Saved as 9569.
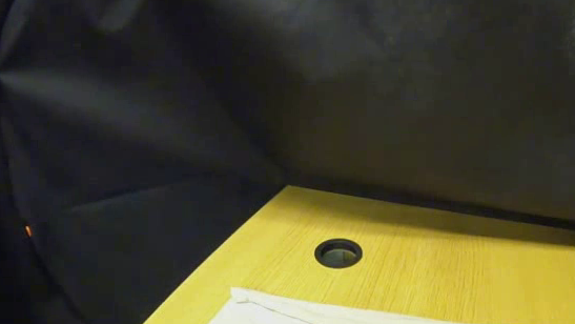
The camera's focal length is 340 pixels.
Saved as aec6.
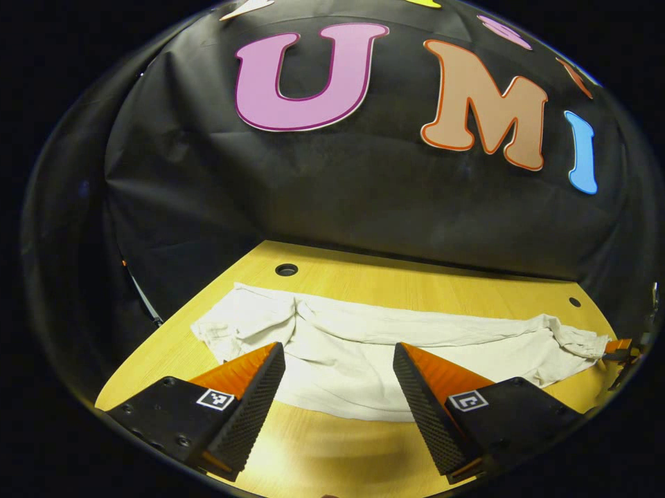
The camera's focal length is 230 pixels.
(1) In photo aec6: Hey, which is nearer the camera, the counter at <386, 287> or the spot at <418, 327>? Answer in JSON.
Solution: {"answer": "spot at <418, 327>"}
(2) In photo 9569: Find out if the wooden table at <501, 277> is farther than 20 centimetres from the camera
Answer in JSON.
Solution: {"answer": true}
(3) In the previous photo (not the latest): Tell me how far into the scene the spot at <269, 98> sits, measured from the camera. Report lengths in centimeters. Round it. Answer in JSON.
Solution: {"answer_cm": 37}
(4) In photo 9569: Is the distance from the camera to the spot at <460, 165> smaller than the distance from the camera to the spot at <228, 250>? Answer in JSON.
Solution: {"answer": true}
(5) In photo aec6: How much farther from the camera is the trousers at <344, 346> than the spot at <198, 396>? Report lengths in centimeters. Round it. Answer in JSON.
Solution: {"answer_cm": 25}
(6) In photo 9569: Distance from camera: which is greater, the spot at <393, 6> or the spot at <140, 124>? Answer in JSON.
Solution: {"answer": "spot at <140, 124>"}
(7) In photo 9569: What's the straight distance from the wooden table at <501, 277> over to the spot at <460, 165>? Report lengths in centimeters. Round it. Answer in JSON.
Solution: {"answer_cm": 15}
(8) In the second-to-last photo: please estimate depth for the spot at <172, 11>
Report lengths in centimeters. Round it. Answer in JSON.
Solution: {"answer_cm": 35}
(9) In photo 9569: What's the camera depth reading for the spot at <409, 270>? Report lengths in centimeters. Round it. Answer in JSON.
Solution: {"answer_cm": 32}
